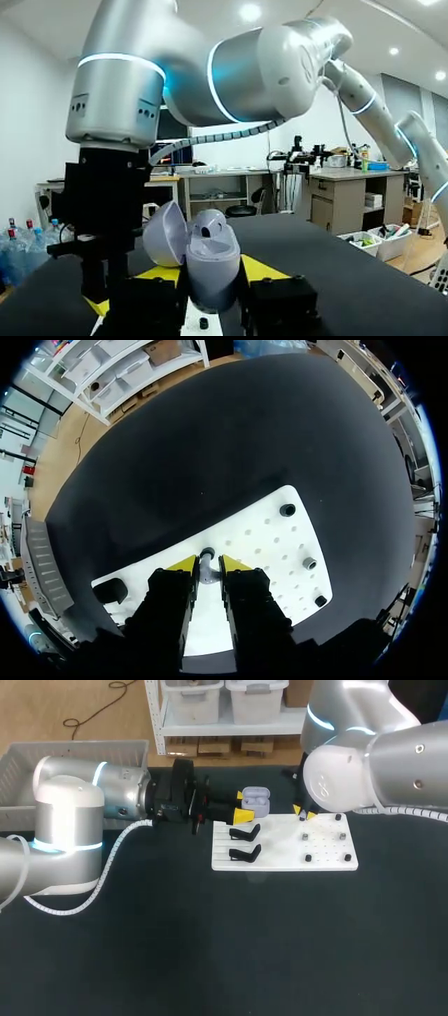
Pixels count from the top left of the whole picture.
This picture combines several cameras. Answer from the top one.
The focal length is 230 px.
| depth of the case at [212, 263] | 9 cm |
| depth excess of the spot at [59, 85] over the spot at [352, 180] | 70 cm |
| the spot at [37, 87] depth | 190 cm |
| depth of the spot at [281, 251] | 45 cm |
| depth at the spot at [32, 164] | 189 cm |
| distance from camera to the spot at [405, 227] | 141 cm |
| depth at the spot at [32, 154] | 190 cm |
